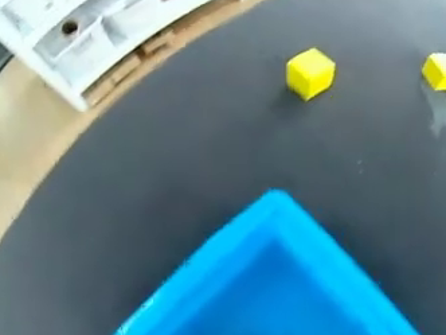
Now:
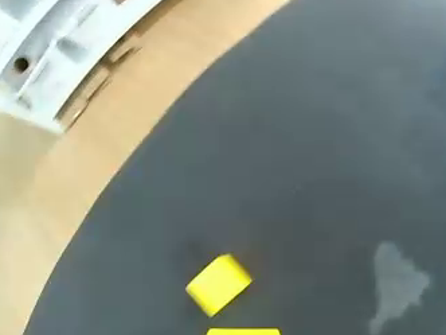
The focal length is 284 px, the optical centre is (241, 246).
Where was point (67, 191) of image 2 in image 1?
hidden
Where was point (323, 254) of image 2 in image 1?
[385, 77]
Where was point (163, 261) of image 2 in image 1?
[254, 71]
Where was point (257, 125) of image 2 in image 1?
[328, 13]
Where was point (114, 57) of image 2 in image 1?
[148, 48]
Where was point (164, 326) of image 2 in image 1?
[248, 116]
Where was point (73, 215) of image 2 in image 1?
hidden
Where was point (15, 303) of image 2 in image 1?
hidden
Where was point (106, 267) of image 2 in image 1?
[191, 79]
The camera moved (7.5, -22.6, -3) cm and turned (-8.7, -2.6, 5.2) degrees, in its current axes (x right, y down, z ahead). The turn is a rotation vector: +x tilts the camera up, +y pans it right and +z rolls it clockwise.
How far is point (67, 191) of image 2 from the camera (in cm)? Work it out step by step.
Match in image 1: hidden, so can't triangulate
Depth: about 111.0 cm
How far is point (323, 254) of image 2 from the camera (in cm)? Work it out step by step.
Match in image 1: (385, 77)
Lens distortion: too large to triangulate
Depth: about 21.9 cm
